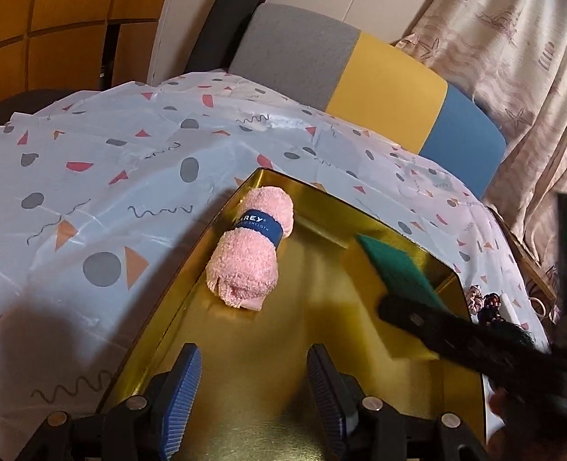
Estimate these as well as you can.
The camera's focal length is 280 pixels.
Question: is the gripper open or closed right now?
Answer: It's open, with a wide gap between the two fingers at the bottom of the view.

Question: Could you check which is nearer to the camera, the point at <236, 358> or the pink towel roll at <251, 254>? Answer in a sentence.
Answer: Depth-wise, of the point at <236, 358> and the pink towel roll at <251, 254>, the nearer is the point at <236, 358>.

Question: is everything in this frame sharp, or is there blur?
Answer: The box and cloth are fairly sharp, but the dark gripper on the right and the green and yellow item by it are blurred.

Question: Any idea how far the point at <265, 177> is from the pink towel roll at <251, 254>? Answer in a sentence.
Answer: From the point at <265, 177> to the pink towel roll at <251, 254> it is 114 mm.

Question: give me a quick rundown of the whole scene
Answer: A gold-coloured open box sits on a bed or similar surface covered in a pale sheet with a confetti-like print, and a rolled pink cloth with a dark blue band lies inside it. A second, dark gripper reaches in from the right near a blurry green and yellow item. Behind are a grey, yellow and blue panel, a patterned curtain and some brown wooden panelling.

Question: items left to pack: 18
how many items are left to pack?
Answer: 18 items

